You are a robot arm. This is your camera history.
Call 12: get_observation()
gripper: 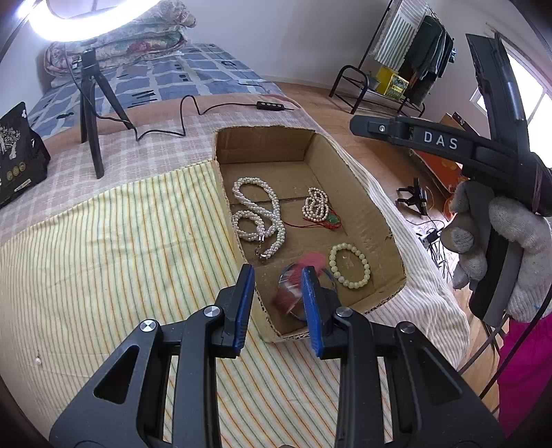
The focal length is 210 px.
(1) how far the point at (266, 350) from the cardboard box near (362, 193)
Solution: Roughly 21.8 centimeters.
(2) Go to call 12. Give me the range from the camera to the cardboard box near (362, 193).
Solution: Roughly 26.3 centimeters.
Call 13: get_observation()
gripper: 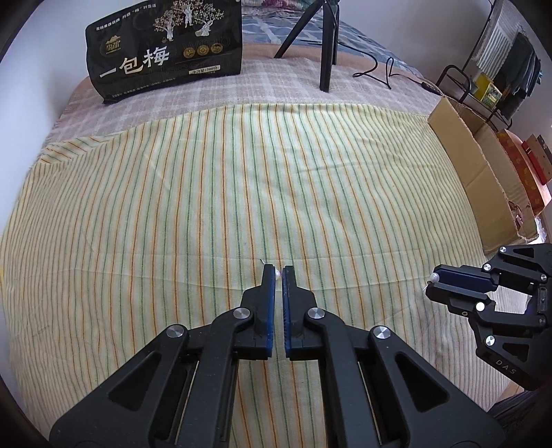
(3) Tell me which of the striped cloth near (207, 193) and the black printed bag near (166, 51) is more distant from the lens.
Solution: The black printed bag.
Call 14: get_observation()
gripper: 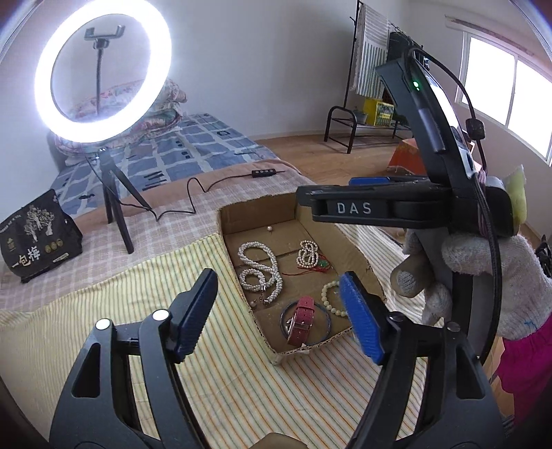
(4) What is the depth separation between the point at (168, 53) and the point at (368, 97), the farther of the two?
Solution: Roughly 149.8 centimeters.
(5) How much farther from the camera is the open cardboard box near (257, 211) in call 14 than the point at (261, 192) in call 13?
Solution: 21.6 centimeters.
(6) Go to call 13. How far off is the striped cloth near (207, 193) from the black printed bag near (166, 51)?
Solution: Roughly 23.2 centimeters.
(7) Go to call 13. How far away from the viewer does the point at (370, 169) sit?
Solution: Roughly 19.6 centimeters.
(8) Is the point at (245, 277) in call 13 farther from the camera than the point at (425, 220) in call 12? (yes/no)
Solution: No.
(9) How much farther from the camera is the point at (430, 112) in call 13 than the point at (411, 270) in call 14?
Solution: 19.1 centimeters.
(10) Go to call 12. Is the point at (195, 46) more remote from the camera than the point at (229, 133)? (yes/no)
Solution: Yes.
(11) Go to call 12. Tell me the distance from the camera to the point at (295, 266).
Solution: Roughly 22.3 centimeters.
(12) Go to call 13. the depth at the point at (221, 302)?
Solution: Roughly 12.7 centimeters.
